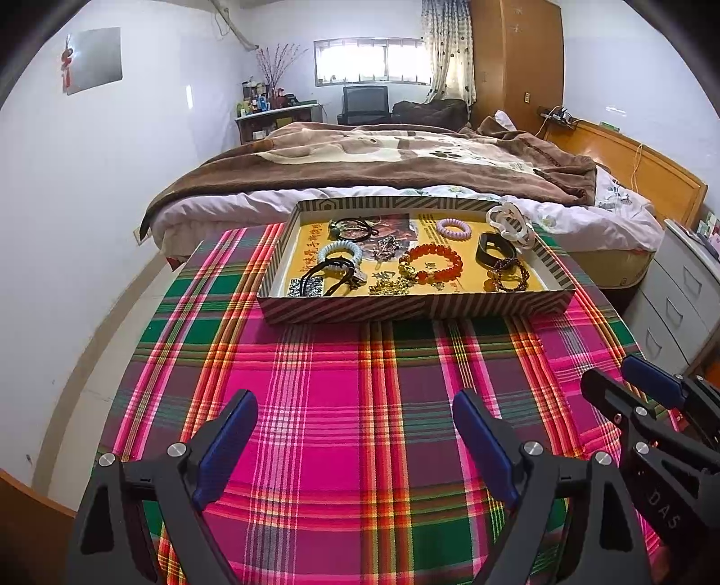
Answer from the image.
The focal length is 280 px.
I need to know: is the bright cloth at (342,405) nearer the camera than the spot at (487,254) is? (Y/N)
Y
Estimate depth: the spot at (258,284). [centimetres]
30.6 cm
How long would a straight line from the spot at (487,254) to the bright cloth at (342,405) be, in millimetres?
241 mm
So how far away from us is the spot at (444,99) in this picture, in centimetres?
191.7 cm
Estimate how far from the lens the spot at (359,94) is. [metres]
2.025 m
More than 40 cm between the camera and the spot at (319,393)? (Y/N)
N
